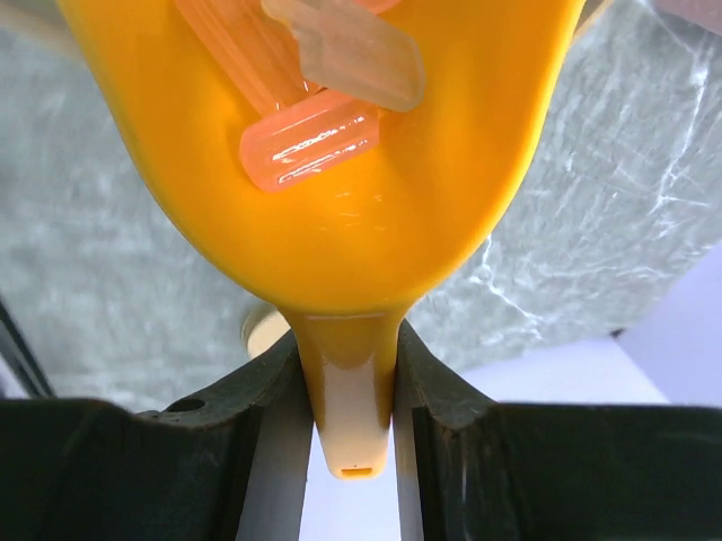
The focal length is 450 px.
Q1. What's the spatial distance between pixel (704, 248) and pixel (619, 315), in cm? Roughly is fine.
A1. approx. 13 centimeters

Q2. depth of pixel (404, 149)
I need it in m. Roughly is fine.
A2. approx. 0.09 meters

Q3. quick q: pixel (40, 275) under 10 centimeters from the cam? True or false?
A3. false

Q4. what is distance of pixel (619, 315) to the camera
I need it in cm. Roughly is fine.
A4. approx. 61 centimeters

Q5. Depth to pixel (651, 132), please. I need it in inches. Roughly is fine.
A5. approx. 13 inches

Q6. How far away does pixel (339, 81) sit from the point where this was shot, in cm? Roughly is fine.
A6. approx. 8 centimeters

